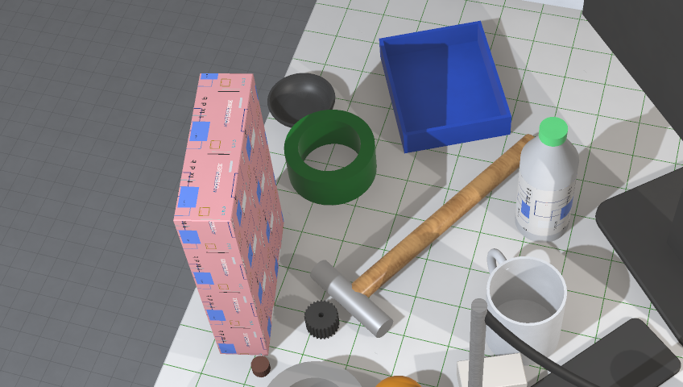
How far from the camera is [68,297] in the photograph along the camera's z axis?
7.463 ft

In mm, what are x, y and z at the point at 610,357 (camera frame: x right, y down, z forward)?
(293, 178, 1261)

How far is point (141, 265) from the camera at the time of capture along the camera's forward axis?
230.4 cm

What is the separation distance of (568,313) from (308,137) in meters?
0.381

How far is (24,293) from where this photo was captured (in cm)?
228.6

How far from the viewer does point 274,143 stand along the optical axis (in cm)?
147.0

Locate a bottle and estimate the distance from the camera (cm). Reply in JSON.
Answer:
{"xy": [546, 183], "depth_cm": 126.0}

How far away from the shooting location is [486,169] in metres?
1.396

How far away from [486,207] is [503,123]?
0.370ft

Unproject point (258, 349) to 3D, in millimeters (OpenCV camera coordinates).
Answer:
(-92, 173, 1290)

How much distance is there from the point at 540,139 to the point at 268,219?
0.310 meters

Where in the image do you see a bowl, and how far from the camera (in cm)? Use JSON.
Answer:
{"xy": [300, 97], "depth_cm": 150.4}

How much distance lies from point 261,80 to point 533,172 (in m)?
1.368

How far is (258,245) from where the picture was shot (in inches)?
48.30

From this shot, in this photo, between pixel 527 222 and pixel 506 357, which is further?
pixel 527 222

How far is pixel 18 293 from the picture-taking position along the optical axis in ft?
7.504

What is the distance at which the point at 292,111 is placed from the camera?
1.492 metres

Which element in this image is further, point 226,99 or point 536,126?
point 536,126

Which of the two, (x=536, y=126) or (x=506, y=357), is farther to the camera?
(x=536, y=126)
